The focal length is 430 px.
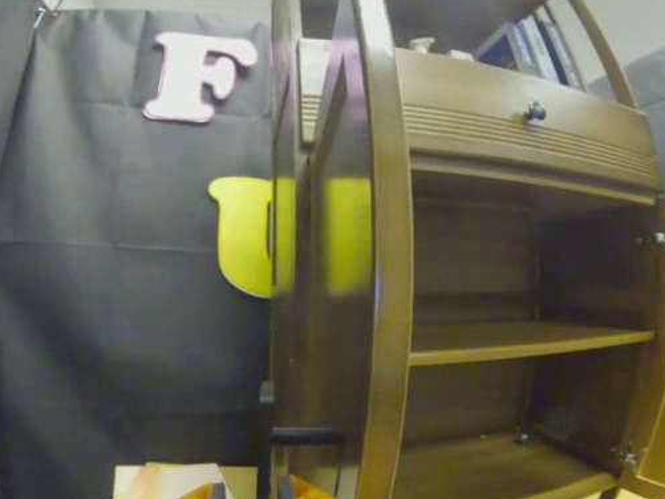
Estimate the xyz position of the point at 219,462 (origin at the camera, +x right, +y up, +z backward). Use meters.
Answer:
(-0.221, -0.516, -0.775)

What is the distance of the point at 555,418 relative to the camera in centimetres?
73.9

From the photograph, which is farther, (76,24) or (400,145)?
(76,24)

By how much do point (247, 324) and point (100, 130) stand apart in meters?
0.600

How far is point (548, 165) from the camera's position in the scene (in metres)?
0.471

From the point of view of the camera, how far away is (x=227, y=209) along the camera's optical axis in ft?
2.974

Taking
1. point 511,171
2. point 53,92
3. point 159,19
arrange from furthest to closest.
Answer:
point 159,19 → point 53,92 → point 511,171

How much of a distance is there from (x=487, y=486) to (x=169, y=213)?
86.2 centimetres

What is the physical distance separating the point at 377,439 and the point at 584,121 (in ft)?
1.914

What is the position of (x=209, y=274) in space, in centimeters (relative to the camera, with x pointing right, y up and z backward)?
(-25.6, -5.7, -85.5)

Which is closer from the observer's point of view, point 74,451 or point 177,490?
point 177,490

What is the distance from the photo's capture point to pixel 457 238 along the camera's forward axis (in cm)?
83.0

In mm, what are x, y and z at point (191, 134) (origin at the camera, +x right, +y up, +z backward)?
(-318, 312, -923)

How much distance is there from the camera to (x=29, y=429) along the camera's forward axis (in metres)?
0.612

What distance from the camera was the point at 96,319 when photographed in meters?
0.738

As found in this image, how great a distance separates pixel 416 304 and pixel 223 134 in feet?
2.018

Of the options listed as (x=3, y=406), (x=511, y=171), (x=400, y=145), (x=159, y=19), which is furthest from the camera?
(x=159, y=19)

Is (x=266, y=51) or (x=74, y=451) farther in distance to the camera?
(x=266, y=51)

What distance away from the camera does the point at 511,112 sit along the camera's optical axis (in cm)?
47.5

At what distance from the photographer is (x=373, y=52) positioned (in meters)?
0.150

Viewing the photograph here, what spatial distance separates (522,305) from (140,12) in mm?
1296

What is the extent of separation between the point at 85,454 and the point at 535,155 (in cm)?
97.5

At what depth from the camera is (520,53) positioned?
0.672m
